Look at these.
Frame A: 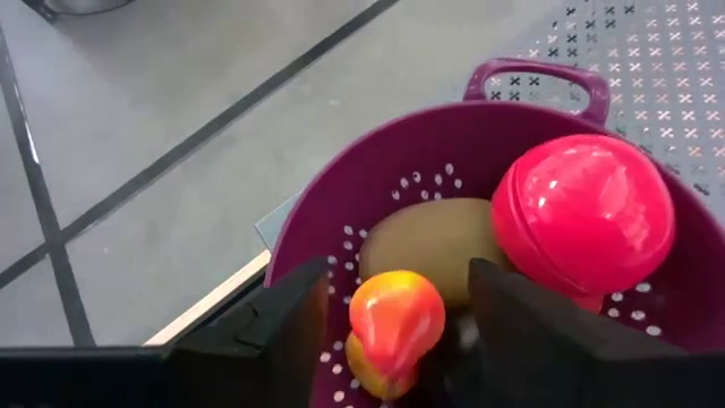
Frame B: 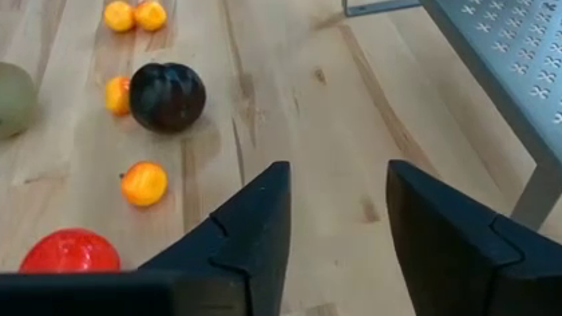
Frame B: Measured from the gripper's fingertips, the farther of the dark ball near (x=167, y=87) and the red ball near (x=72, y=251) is the dark ball.
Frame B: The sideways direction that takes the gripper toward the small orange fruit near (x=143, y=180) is left.
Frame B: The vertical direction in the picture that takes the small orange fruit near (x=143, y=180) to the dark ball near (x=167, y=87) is up.
